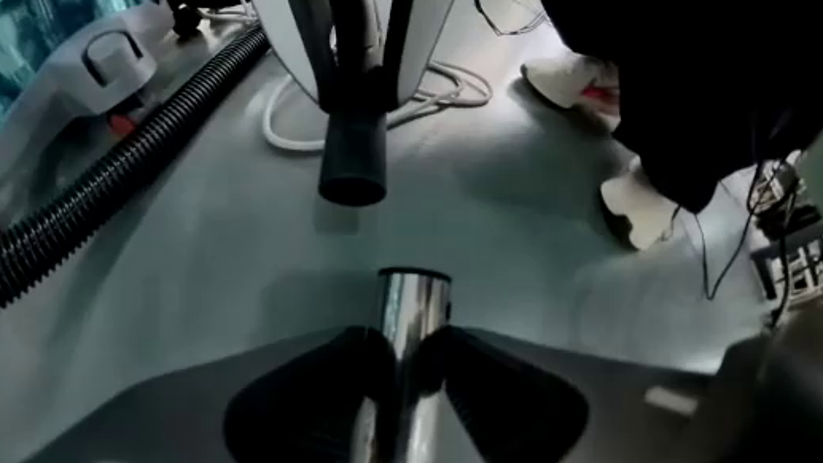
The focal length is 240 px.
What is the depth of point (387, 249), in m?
0.167
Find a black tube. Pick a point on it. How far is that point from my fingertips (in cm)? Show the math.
Where the fingertips would meet: at (415, 319), depth ≈ 11.0 cm
Black tube: at (354, 145), depth ≈ 10.2 cm
Forward = object depth - fingertip depth = 10.2 - 11.0 = -0.8 cm
Right of the fingertips ≈ -2.8 cm
Down from the fingertips ≈ -8.1 cm
Total distance = √(forward² + right² + down²) = √((-0.8)² + (-2.8)² + (-8.1)²) = 8.6 cm
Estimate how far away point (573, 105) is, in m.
0.350
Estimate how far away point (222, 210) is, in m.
0.152
